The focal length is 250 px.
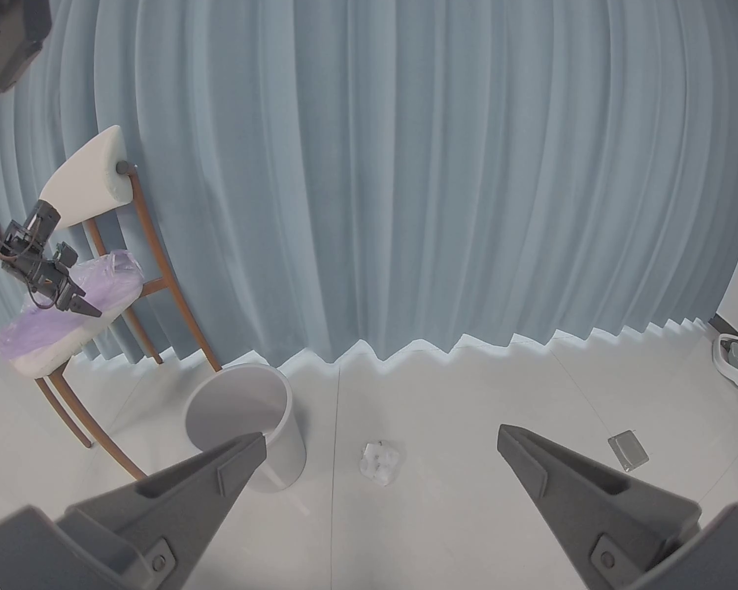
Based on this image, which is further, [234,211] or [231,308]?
[231,308]

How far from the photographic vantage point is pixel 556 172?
0.505 m

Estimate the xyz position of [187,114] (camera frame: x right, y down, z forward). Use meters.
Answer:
(-0.439, -0.438, 0.467)

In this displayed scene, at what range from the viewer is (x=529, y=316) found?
750mm

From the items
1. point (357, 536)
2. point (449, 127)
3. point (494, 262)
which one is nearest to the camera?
point (357, 536)

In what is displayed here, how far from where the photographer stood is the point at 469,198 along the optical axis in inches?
22.05

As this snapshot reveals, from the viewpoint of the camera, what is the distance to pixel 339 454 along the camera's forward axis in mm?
545

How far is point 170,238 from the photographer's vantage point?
1.851 feet

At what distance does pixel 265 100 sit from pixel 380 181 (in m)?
0.324

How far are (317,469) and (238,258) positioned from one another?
21.24 inches

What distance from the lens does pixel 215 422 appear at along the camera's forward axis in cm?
47.1

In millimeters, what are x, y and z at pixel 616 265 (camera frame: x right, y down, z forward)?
(790, -108, 609)

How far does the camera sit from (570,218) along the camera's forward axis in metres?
0.559

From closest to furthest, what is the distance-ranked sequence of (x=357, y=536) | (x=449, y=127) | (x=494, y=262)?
(x=357, y=536)
(x=449, y=127)
(x=494, y=262)

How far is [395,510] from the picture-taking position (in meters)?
0.422

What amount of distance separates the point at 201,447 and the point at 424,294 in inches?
25.49

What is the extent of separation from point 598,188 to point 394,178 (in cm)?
55.3

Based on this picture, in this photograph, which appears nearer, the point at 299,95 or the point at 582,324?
the point at 299,95

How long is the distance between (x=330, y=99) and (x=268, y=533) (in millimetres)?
921

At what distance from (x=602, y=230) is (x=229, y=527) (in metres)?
1.220

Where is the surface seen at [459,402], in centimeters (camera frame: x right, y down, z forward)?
(24.6, 29.3, 63.9)

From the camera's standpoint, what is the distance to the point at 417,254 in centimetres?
65.5

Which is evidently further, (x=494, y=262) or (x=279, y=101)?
(x=494, y=262)
